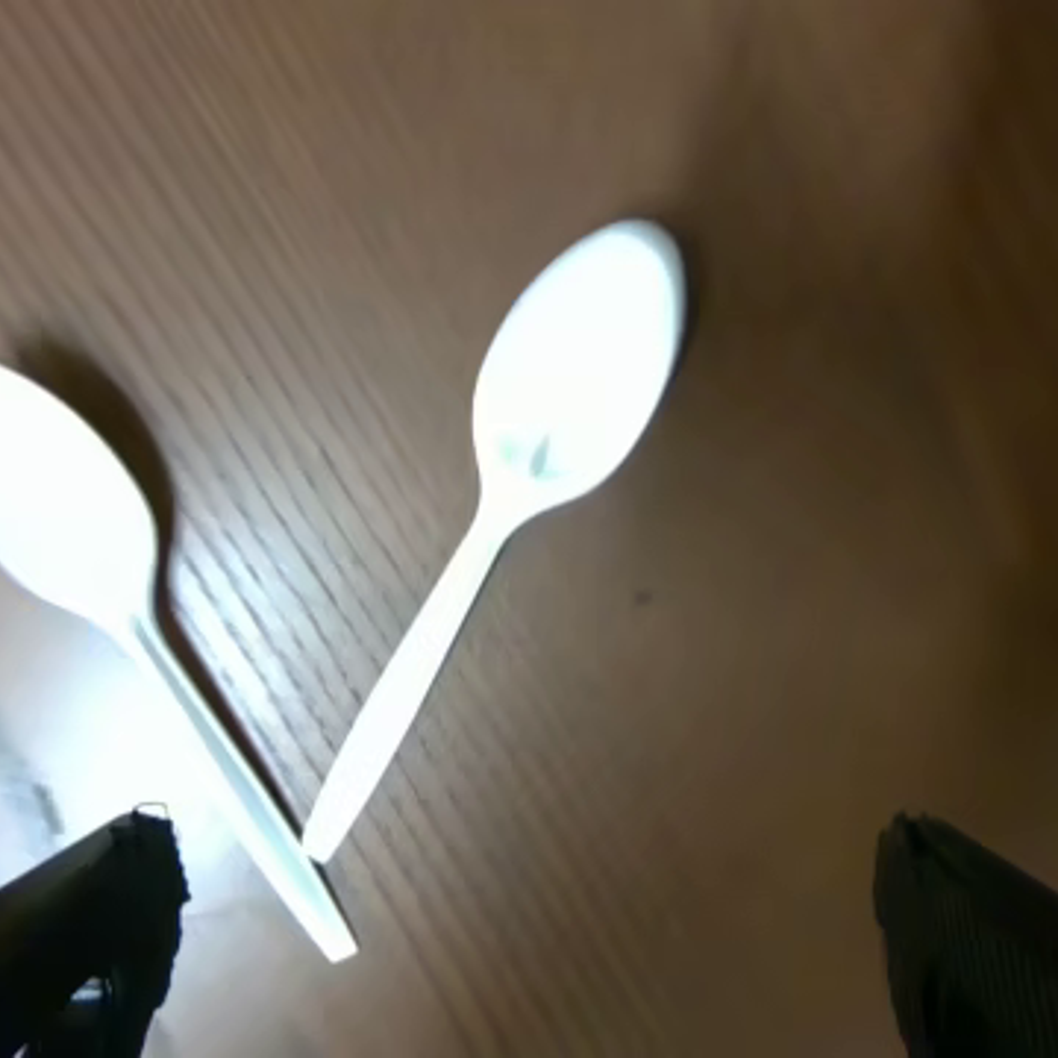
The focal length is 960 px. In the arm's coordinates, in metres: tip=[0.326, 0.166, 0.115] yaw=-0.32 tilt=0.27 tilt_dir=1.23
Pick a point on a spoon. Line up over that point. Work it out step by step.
Spoon: at (580, 357)
Spot straight below the gripper: (513, 575)
Error right in the picture ~ 0.014 m
Error up in the picture ~ 0.050 m
Picture right, in the arm's axes = (cos(yaw), sin(yaw)) = (cos(-0.32), sin(-0.32)) = (0.949, -0.315)
Picture up, in the arm's axes = (-sin(yaw), cos(yaw)) = (0.315, 0.949)
Move = error right * picture right + error up * picture up = 0.014 * (0.949, -0.315) + 0.050 * (0.315, 0.949) = (0.029, 0.043) m
Goal = tip + move = (0.326, 0.166) + (0.029, 0.043) = (0.355, 0.209) m
Distance to move = sqrt(0.029**2 + 0.043**2) = 0.052 m
Lined up before moving (within 0.02 m)? 0.052 >= 0.02, so no
